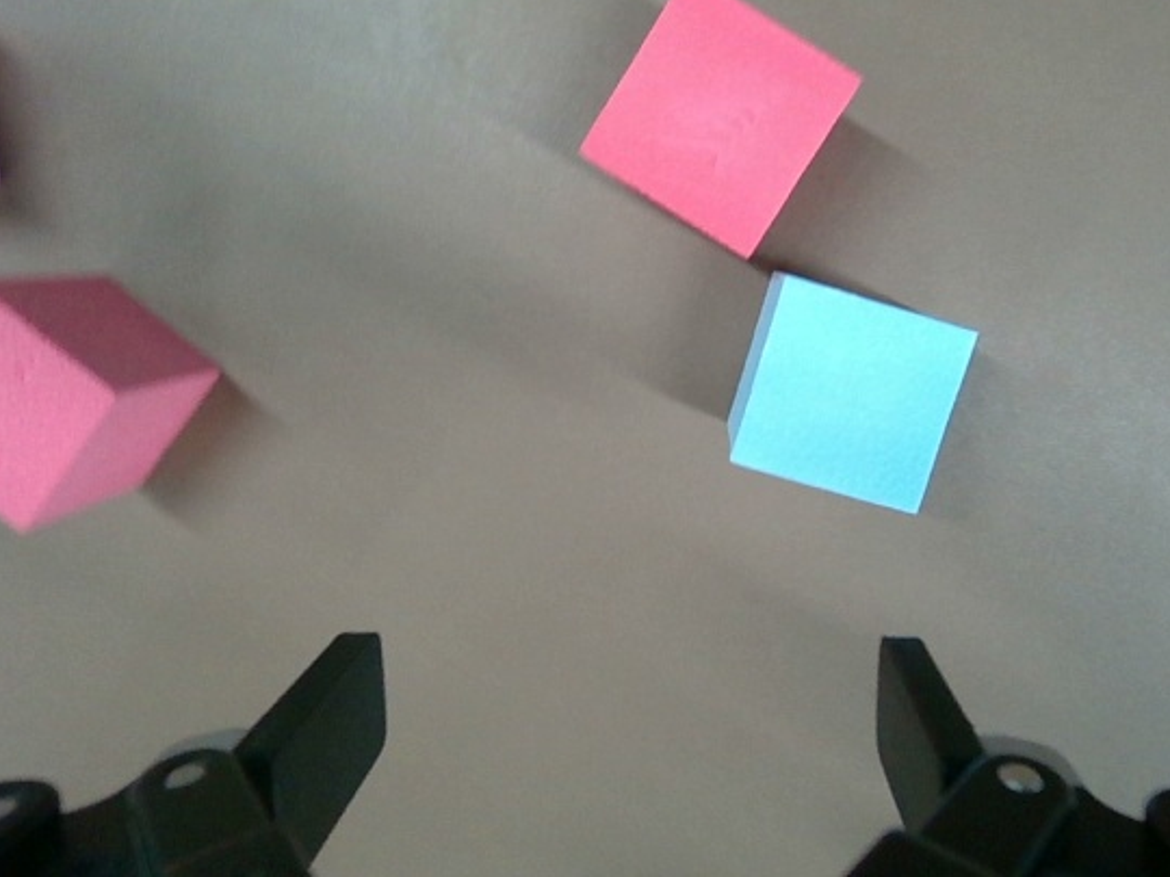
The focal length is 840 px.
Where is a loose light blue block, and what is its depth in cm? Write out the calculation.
Pixel: (854, 393)
Edge pixels: (817, 488), (876, 300)
Size in pixels = √((876 - 817)² + (488 - 300)²) = 197 px
Real size ≈ 6.0 cm
Distance from the camera = focal length · real size / size in pixels = 840 · 6.0 / 197 = 25.6 cm
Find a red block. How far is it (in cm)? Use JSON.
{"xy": [720, 111], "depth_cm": 24.5}
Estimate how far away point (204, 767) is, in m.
0.105
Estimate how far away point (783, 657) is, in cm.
33.0
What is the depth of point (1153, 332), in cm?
30.5
